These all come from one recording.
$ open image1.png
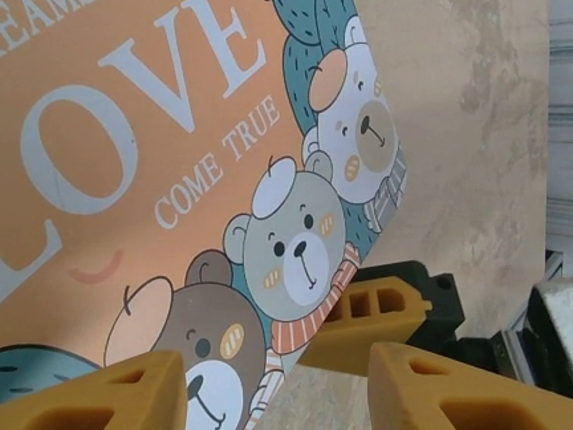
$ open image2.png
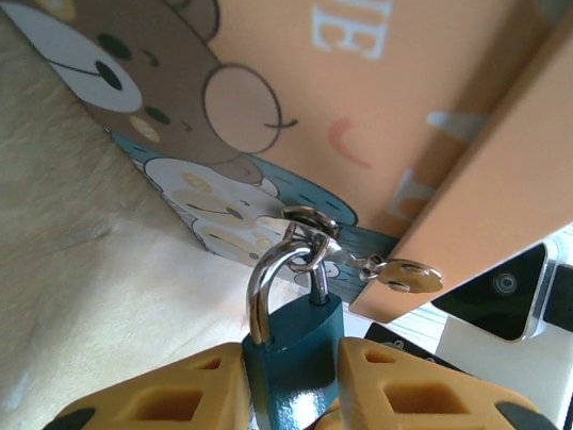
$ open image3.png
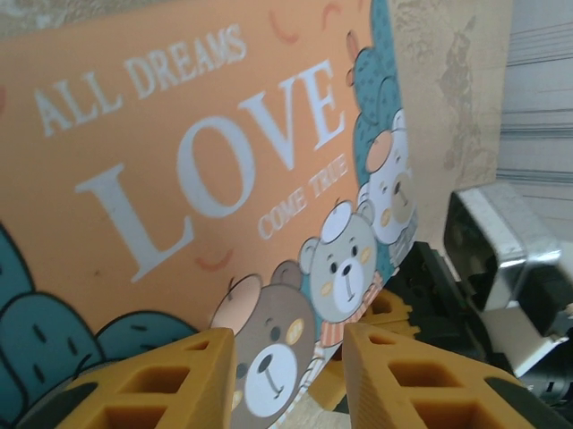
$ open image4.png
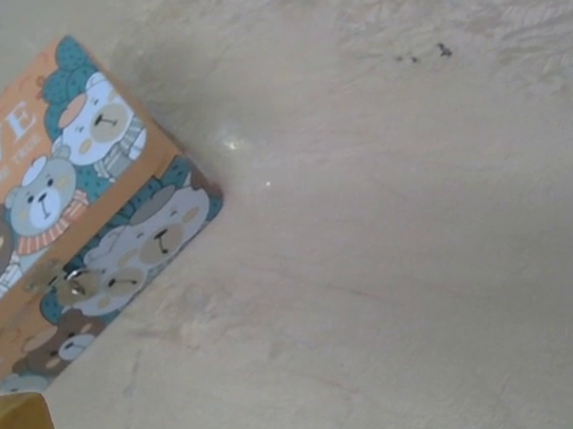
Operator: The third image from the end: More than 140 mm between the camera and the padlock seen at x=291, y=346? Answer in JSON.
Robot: {"value": false}
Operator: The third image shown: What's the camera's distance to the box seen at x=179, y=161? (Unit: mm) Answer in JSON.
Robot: {"value_mm": 86}
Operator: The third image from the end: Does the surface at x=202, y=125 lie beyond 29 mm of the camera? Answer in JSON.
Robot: {"value": true}
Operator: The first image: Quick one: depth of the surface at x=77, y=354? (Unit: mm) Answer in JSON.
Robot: {"value_mm": 104}
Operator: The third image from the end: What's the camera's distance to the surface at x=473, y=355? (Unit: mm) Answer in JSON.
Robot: {"value_mm": 173}
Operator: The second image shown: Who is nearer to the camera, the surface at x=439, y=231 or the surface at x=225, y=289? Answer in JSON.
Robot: {"value": "surface at x=439, y=231"}
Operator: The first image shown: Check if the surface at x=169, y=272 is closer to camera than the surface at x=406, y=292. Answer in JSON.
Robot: {"value": true}
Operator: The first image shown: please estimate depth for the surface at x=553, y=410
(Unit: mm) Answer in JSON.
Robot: {"value_mm": 69}
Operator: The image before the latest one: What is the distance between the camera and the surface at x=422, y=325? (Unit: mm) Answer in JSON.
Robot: {"value_mm": 167}
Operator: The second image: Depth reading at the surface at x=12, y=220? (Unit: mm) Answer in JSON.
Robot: {"value_mm": 67}
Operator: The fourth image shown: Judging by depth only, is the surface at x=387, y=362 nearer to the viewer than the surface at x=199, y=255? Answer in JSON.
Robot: {"value": true}
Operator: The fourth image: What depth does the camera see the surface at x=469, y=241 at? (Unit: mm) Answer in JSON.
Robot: {"value_mm": 235}
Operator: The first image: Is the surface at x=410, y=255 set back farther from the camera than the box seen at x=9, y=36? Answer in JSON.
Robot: {"value": true}
